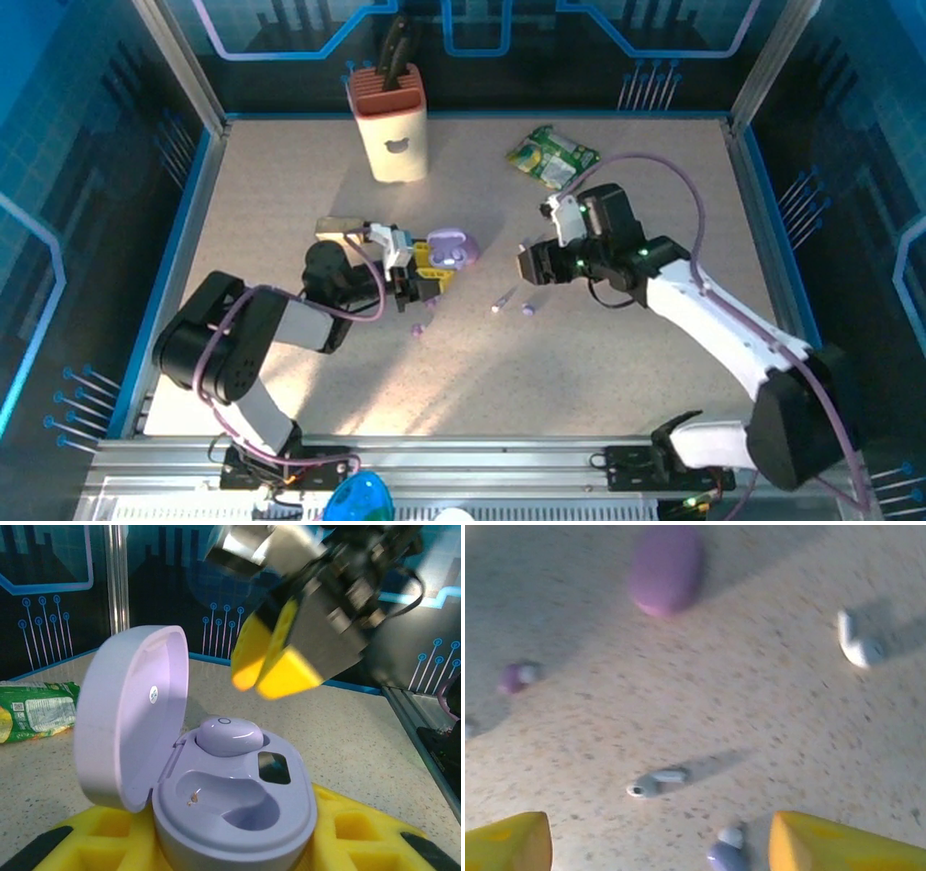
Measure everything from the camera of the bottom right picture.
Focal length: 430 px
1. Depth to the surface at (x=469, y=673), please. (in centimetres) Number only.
30.2
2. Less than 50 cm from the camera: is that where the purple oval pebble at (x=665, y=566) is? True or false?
true
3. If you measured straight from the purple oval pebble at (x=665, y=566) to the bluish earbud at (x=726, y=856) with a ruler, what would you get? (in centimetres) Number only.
16.1
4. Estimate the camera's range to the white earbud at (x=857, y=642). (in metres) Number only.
0.227
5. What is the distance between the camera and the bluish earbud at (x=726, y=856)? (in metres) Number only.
0.220
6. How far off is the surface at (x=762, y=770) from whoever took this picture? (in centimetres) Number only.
23.6
